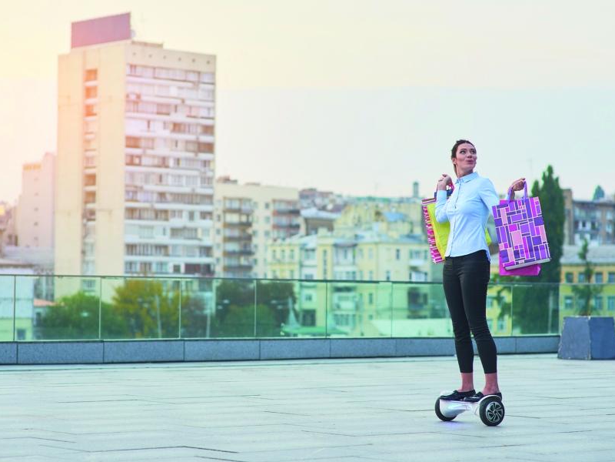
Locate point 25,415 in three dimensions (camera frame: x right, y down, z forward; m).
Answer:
(-1.92, 1.25, 8.55)

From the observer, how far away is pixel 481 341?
8.12m

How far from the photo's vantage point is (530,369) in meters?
14.7

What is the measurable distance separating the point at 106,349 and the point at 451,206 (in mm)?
7917

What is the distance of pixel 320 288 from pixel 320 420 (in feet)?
33.4

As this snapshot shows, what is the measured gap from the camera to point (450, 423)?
8228 mm

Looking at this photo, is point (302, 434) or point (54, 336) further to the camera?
point (54, 336)

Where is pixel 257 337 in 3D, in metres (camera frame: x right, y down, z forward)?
(-0.66, 1.40, 16.57)

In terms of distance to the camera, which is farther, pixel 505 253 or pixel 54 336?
pixel 54 336

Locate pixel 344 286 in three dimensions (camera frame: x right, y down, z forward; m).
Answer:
(0.58, 0.88, 19.91)

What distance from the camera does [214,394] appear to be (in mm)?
10485

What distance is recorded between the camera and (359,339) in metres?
17.4

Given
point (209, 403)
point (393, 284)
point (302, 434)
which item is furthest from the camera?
point (393, 284)

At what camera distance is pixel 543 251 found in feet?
27.9

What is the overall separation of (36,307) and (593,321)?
7531mm

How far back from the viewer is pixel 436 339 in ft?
59.1

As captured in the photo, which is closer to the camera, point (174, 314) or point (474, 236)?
point (474, 236)

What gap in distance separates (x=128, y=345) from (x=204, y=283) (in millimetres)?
2373

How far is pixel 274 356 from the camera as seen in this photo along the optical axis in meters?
16.5

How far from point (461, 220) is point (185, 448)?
2589mm

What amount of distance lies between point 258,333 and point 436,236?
26.7ft

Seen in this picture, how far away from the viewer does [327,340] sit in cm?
1710

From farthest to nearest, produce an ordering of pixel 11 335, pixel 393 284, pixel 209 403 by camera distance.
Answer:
1. pixel 393 284
2. pixel 11 335
3. pixel 209 403
